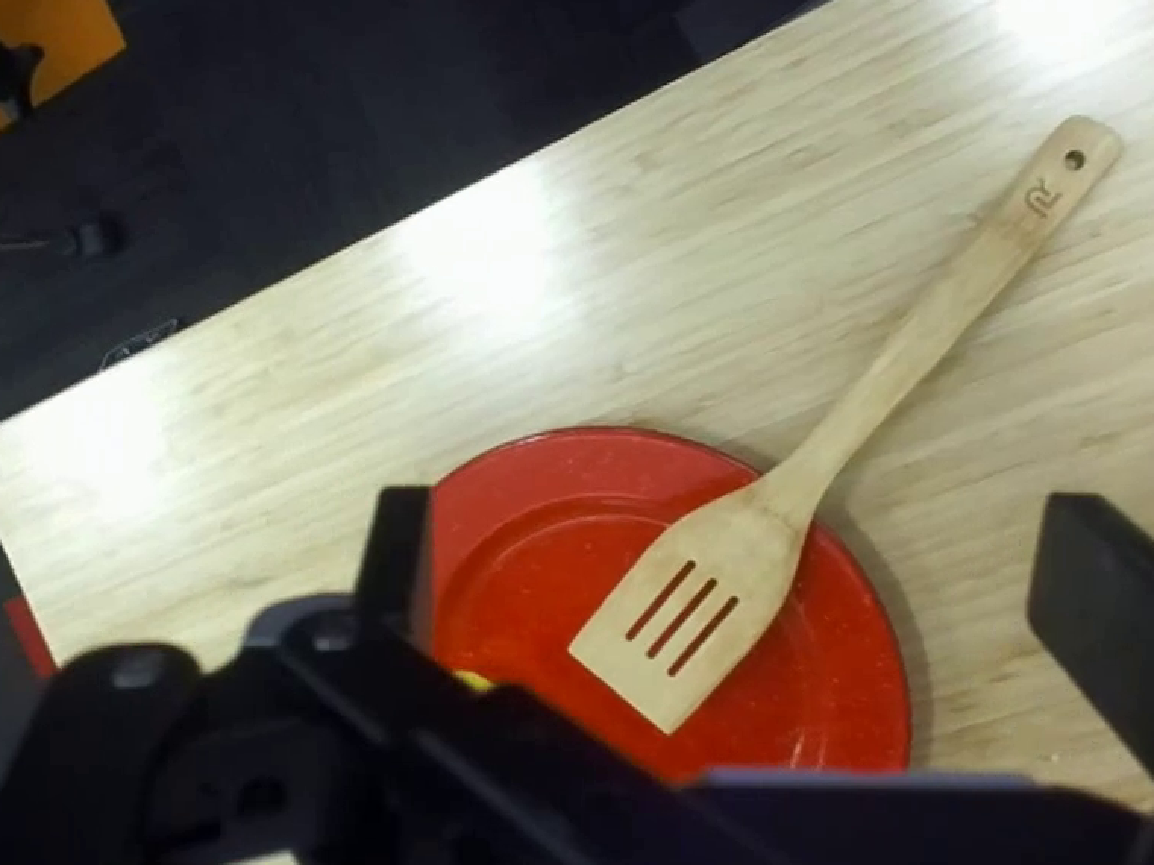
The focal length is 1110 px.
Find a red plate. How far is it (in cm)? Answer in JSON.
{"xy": [558, 504], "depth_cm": 50.6}
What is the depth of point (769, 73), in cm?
46.1
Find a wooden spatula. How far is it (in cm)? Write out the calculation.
Pixel: (680, 621)
Edge pixels: (617, 692), (1109, 129)
Span in the image = sqrt((1109 - 617)**2 + (692 - 129)**2) = 748 px
Physical span ~ 29.9 cm
Depth = focal length * physical span / span in the image = 1110 * 29.9 / 748 = 44.4 cm
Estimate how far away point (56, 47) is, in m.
1.546
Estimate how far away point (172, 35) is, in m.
1.497
